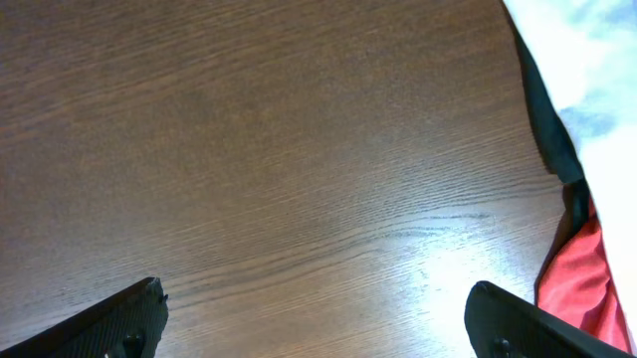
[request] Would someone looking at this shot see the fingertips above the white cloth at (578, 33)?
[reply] No.
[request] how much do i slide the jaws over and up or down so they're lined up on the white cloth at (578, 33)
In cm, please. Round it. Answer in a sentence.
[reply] Move 18cm right and 7cm up.
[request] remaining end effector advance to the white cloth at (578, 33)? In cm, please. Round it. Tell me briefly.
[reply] Close to 17cm.
